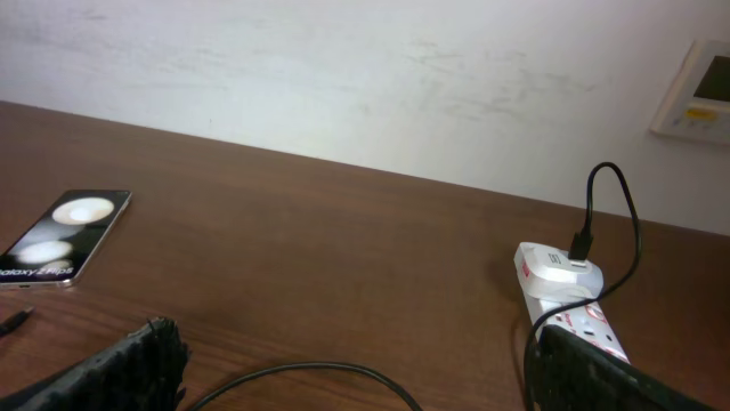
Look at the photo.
The phone: left or right of the hand?
Answer: Left.
